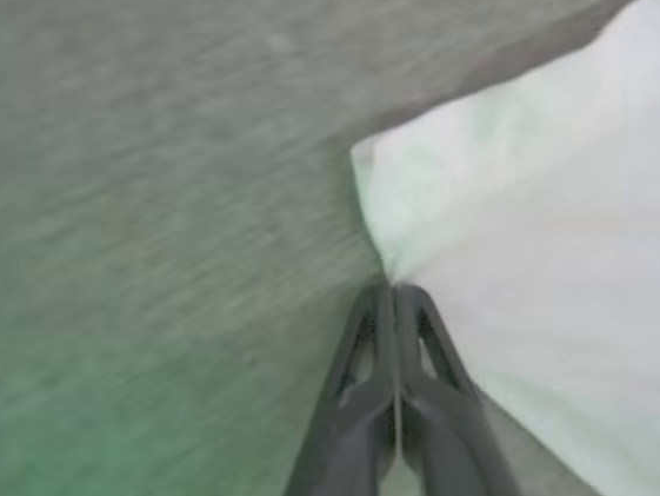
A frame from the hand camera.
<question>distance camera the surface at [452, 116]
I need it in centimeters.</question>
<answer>About 9.3cm</answer>
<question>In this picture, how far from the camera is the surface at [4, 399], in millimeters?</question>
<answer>About 92mm</answer>
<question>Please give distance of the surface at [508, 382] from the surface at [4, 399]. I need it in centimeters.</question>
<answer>About 8.1cm</answer>
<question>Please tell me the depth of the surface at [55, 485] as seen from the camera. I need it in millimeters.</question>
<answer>About 95mm</answer>
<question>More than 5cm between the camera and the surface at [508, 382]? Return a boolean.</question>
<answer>True</answer>
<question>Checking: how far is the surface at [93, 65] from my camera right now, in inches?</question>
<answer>About 3.5in</answer>
